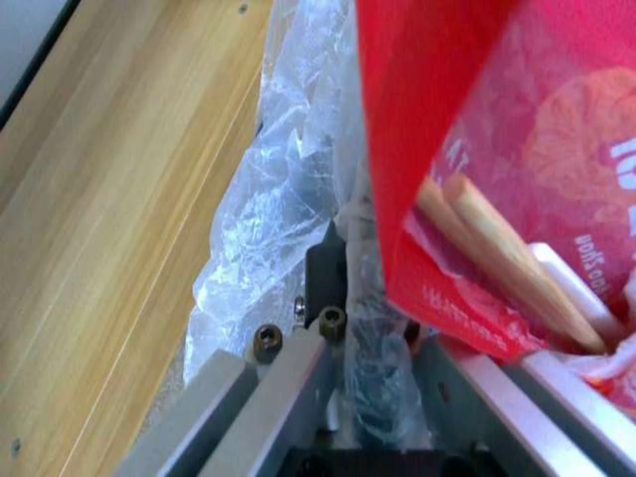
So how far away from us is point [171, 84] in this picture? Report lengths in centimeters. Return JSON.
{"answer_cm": 43.2}
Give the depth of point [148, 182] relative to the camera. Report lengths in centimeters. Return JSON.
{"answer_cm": 39.9}
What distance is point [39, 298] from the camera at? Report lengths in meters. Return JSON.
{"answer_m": 0.389}
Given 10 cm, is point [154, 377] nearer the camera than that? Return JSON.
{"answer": false}
